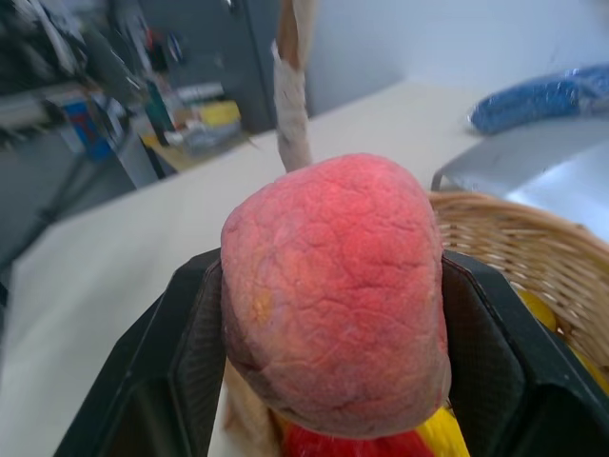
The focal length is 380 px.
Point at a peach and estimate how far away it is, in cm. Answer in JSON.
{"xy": [333, 314], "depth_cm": 6.6}
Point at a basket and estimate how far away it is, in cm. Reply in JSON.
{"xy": [550, 257], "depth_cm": 21.5}
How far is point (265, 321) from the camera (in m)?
0.070
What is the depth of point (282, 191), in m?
0.081
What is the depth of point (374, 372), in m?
0.064
